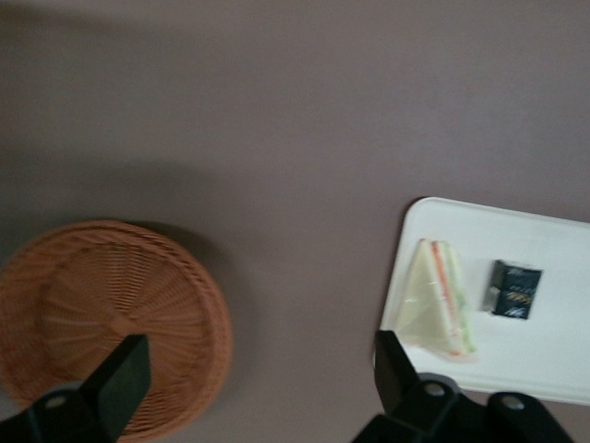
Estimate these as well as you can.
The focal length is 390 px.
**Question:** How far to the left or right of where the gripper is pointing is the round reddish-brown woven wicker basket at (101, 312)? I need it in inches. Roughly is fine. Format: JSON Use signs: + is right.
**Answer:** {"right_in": -10}

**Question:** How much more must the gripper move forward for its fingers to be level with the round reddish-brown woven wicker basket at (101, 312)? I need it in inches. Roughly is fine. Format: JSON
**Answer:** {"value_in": 13}

